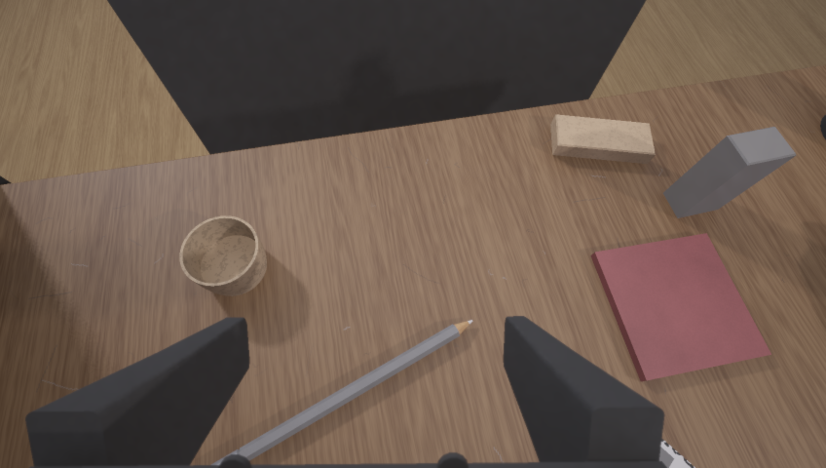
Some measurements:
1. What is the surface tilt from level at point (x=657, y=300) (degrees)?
0 deg
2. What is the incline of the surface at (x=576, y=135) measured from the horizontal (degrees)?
0 deg
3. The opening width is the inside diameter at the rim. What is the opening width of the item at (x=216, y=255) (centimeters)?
3.6 centimeters
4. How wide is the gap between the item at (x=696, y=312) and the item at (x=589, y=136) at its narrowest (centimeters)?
5.5 centimeters
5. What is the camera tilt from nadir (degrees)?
25 deg
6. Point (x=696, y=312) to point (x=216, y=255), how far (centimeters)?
26.4 centimeters
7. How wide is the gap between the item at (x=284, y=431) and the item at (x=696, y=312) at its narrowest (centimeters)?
7.9 centimeters
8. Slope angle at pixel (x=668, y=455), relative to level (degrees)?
0 deg
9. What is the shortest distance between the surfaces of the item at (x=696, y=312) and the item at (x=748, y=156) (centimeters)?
1.4 centimeters
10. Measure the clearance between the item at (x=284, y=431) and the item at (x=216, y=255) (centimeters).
6.9 centimeters
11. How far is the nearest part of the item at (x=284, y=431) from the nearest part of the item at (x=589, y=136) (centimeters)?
12.6 centimeters
